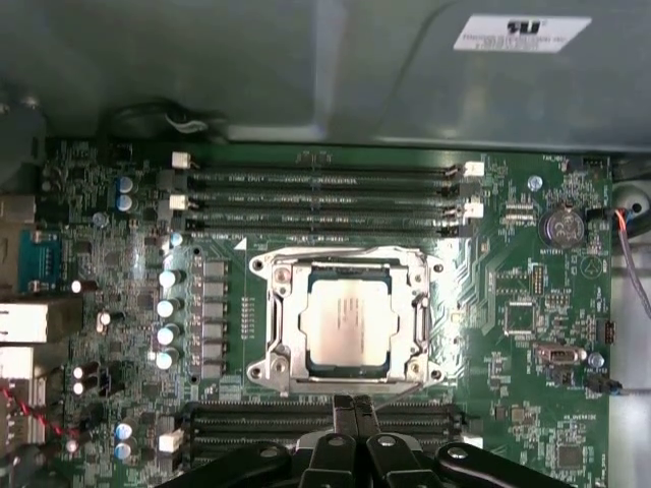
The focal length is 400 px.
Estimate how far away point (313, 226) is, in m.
0.209
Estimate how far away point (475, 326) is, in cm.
21.3
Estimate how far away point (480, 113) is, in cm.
16.6
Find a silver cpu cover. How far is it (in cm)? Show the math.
Position in the image: (349, 320)
Endpoints: (267, 320), (430, 320)
Span in pixels = 430 - 267 = 163 px
Actual span ≈ 8.4 cm
Distance = focal length · actual span / span in pixels = 400 · 8.4 / 163 = 20.6 cm
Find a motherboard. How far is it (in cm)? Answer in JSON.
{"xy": [245, 282], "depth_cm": 20.9}
